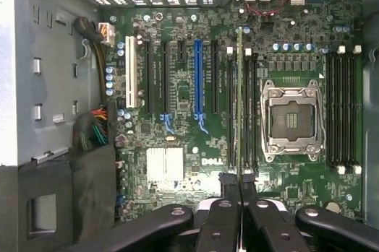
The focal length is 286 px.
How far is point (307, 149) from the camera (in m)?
0.356
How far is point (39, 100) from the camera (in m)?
0.236
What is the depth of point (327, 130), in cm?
35.8
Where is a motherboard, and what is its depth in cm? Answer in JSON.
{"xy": [212, 164], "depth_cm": 35.8}
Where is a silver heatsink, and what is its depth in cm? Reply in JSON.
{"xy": [164, 167], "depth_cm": 34.8}
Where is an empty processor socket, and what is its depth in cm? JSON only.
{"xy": [291, 119], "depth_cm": 35.6}
